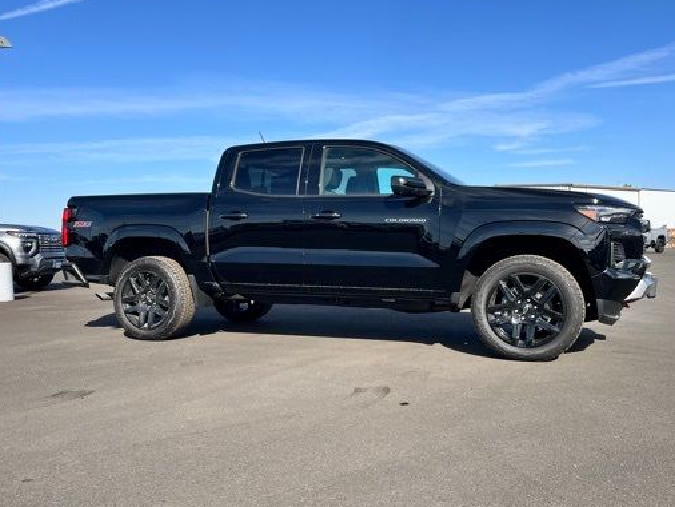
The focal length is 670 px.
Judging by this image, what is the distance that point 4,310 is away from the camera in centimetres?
1027

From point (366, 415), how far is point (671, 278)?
52.9 feet

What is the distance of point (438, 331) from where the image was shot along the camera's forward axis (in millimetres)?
7679

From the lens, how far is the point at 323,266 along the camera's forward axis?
21.5ft

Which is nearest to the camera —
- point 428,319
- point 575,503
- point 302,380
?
point 575,503

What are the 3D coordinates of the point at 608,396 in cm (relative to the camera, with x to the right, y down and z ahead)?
(192, 101, 469)

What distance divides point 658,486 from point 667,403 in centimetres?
156

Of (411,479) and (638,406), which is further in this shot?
(638,406)

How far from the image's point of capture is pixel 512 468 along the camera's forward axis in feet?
11.1

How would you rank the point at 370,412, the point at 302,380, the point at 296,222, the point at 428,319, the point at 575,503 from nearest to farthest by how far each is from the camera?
the point at 575,503 < the point at 370,412 < the point at 302,380 < the point at 296,222 < the point at 428,319

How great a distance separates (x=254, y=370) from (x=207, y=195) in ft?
7.42

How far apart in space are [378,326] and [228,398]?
3513 mm

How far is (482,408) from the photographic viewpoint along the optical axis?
14.5ft

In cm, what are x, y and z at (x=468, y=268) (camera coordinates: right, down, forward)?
(124, 14, 628)

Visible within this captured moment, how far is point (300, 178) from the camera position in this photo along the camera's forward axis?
6808mm

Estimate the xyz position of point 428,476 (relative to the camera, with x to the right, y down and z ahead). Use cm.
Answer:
(45, 111, 329)

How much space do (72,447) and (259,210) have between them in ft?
11.4

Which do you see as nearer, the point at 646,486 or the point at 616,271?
the point at 646,486

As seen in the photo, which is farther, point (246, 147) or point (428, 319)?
point (428, 319)

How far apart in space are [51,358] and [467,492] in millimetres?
4625

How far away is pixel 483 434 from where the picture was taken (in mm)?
3909

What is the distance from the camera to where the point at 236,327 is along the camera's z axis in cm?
812

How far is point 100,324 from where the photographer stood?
851 centimetres
